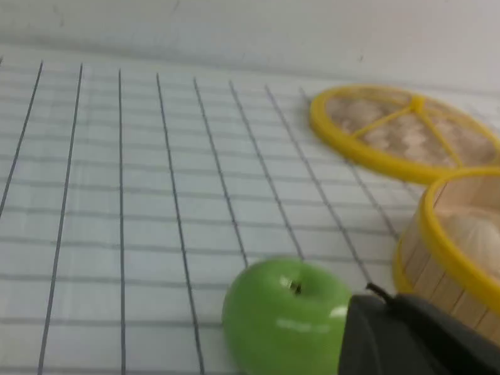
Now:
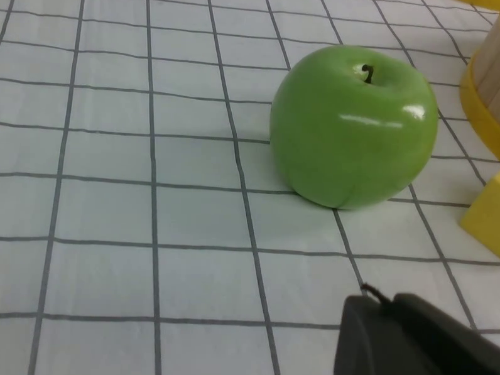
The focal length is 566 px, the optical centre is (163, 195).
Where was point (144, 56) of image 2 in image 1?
[117, 246]
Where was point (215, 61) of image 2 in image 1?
[179, 249]
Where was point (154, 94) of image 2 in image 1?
[125, 284]
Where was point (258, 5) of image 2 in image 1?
[216, 191]
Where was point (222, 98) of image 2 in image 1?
[185, 283]
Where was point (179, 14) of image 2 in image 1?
[148, 202]
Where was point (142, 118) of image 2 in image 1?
[114, 306]
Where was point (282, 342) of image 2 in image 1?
out of view
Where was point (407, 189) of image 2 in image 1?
hidden
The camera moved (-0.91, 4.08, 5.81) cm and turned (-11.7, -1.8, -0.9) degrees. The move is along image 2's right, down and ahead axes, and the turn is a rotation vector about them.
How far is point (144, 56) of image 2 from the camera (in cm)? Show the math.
Match in image 1: (117, 246)
Lens distortion: small
Corrected for the turn = (117, 246) rotated by (11.7, 1.8, 0.9) degrees = (135, 129)
Parallax in y = 129 − 56 = 73 px
Pixels from centre = 129 − 195 = -66 px
Depth = (focal length × move down − pixels from centre × move ahead) ÷ parallax = (566 × 4.08 − (-66) × 5.81) ÷ 73 = (2309.28 − (-383.46)) ÷ 73 = 2692.74 ÷ 73 = 36.9 cm
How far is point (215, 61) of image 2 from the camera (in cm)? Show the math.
Match in image 1: (179, 249)
Lens distortion: small
Corrected for the turn = (179, 249) rotated by (11.7, 1.8, 0.9) degrees = (197, 133)
Parallax in y = 133 − 61 = 72 px
Pixels from centre = 133 − 195 = -62 px
Depth = (focal length × move down − pixels from centre × move ahead) ÷ parallax = (566 × 4.08 − (-62) × 5.81) ÷ 72 = (2309.28 − (-360.22)) ÷ 72 = 2669.5 ÷ 72 = 37.1 cm
